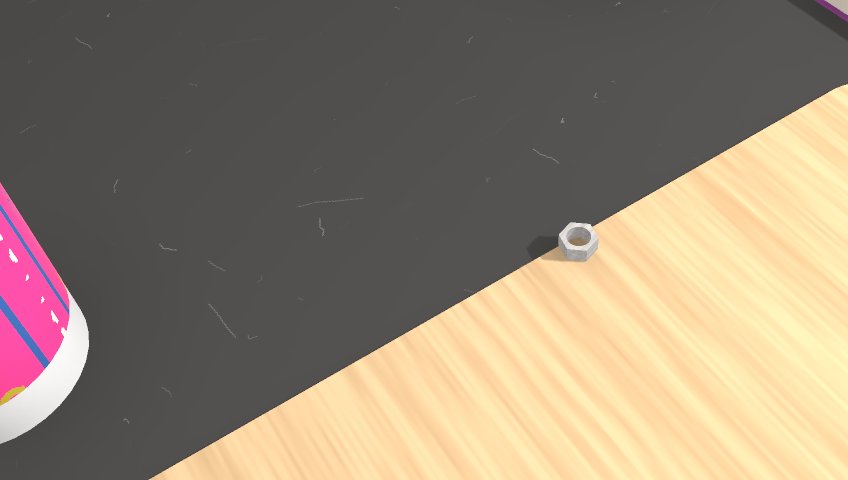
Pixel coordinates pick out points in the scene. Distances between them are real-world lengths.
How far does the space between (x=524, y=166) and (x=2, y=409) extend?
0.162 metres

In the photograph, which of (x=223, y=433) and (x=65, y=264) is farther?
(x=65, y=264)

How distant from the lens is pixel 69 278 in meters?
0.300

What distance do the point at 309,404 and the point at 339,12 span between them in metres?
0.160

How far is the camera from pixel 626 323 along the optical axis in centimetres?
27.0

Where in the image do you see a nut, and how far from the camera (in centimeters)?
[578,233], 28.8 centimeters

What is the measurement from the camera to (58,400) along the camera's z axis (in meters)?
0.272

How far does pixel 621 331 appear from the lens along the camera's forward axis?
26.9cm

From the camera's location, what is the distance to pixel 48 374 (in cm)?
26.4

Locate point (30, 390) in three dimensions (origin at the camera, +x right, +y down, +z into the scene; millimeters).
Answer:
(-102, 39, 261)

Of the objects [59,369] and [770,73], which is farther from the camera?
[770,73]

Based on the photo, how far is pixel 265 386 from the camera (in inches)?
10.65

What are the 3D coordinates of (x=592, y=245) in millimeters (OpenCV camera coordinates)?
(47, 2, 281)

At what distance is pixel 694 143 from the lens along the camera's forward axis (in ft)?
1.017

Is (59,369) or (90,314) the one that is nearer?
(59,369)

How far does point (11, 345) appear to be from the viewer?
248 mm

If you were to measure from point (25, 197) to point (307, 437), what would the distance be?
0.435ft

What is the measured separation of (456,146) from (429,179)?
0.62 inches
